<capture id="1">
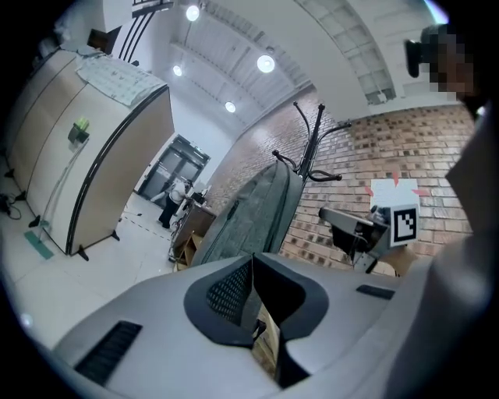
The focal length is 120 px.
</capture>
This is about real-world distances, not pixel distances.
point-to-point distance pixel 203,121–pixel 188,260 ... 17 ft
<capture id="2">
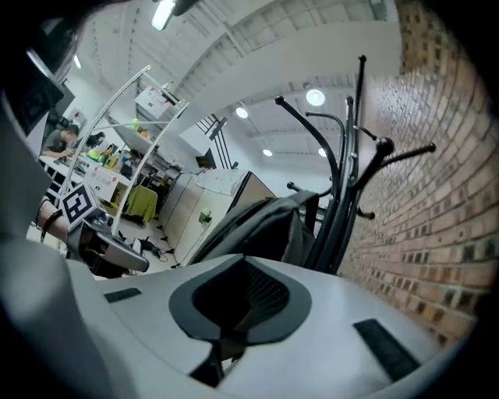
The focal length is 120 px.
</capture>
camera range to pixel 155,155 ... 10 ft
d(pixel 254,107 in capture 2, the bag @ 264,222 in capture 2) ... 18 ft
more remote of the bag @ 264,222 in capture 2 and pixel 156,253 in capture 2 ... pixel 156,253 in capture 2
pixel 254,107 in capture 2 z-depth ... 14 ft
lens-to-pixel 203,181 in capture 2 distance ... 7 ft
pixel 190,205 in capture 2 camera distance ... 7 ft
